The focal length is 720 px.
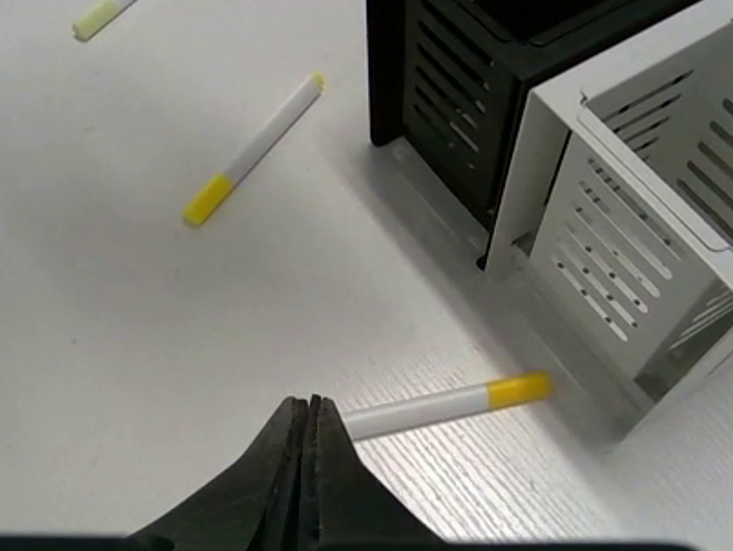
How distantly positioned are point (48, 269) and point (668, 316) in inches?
12.19

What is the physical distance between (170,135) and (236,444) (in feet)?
0.65

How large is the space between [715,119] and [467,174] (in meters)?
0.11

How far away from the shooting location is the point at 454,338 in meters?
0.36

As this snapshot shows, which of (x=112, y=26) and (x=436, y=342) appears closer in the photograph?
(x=436, y=342)

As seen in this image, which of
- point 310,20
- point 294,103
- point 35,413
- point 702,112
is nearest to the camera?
point 702,112

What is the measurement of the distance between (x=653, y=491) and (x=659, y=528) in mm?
16

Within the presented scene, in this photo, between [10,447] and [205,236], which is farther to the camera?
[205,236]

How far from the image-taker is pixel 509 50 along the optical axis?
27.6cm

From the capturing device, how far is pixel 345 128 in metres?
0.43

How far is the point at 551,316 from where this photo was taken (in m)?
0.36

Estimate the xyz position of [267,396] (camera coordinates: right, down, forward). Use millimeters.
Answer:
(-48, 59, 343)

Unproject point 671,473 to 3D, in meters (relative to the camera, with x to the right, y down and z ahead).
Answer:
(0.138, 0.089, 0.319)

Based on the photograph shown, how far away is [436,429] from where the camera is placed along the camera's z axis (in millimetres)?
332

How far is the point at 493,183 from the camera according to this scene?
0.35 m

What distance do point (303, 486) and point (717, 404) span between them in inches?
11.72

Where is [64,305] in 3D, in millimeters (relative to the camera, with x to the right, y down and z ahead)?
(-160, 16, 373)

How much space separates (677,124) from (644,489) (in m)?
0.16

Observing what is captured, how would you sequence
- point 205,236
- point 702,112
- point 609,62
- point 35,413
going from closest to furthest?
point 609,62, point 702,112, point 35,413, point 205,236

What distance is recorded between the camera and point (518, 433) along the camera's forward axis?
331 millimetres

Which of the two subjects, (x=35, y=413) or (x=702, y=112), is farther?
(x=35, y=413)

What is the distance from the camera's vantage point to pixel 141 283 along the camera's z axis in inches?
14.90

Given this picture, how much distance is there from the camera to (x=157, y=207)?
404 millimetres
